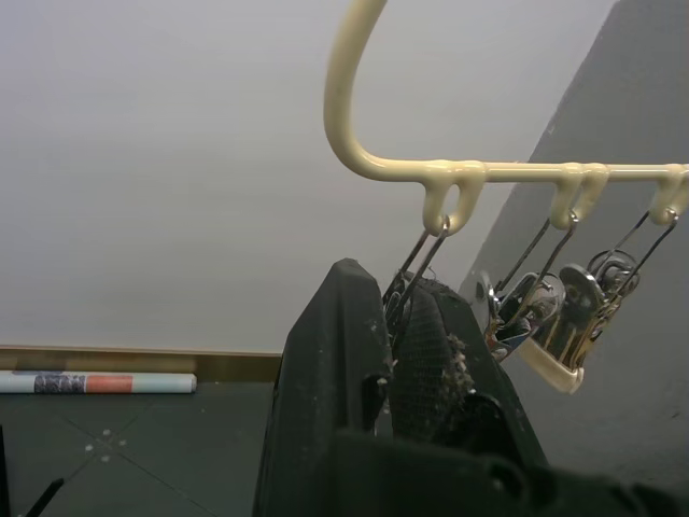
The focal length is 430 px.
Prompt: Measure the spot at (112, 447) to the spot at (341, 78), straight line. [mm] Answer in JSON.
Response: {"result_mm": 1010}

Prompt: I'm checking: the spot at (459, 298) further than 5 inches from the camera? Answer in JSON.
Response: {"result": false}

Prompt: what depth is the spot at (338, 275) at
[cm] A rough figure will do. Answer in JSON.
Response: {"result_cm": 8}

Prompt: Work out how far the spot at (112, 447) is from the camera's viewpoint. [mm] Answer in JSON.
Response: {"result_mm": 865}

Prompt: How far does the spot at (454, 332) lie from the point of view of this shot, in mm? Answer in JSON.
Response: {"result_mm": 74}

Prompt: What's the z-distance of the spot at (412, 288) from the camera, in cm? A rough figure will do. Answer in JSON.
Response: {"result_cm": 9}

